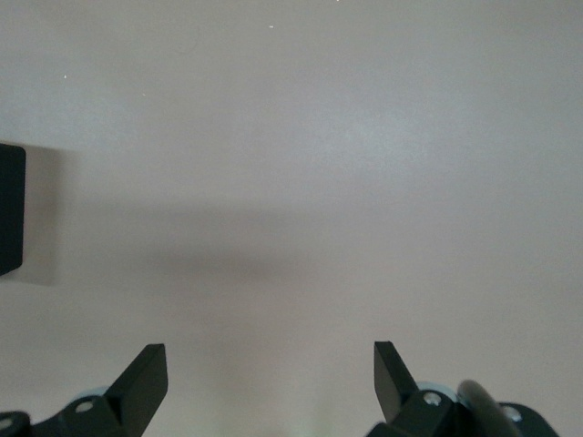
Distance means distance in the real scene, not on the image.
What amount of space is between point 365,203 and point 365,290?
0.514 feet

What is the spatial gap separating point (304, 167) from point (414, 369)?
41.9 cm

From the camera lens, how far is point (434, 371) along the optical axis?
2.112ft

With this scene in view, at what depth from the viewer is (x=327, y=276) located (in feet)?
2.062

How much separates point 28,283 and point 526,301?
91.3cm

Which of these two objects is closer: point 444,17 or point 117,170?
point 444,17

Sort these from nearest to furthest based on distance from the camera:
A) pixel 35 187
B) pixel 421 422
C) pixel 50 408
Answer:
pixel 421 422, pixel 35 187, pixel 50 408

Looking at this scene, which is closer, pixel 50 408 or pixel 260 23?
pixel 260 23

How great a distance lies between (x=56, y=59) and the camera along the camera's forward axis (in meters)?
0.598

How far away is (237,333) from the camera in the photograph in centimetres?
65.4

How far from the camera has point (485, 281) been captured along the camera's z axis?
2.017 ft

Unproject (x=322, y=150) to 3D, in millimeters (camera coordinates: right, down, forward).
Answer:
(49, -117, 597)

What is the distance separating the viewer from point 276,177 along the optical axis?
0.608 m

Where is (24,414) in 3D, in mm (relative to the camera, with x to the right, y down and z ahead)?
(-78, 56, 101)

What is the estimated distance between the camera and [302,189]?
0.608 meters

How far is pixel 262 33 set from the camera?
575mm

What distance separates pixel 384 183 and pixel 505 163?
0.661 ft

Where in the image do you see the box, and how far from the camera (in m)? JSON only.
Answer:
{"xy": [10, 208], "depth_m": 0.590}
